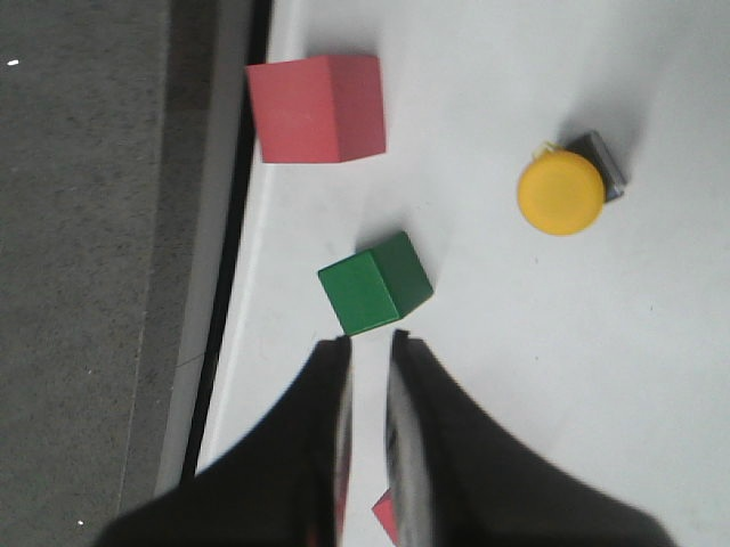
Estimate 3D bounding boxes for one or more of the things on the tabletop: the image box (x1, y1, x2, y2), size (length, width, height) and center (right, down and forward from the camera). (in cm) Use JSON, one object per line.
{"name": "red cube", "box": [246, 55, 386, 163], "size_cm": [5.9, 5.8, 6.1], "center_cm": [-2.5, -10.2, 34.6]}
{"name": "green cube", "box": [318, 231, 433, 335], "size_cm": [4.8, 4.7, 4.8], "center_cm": [1.0, 0.5, 37.1]}

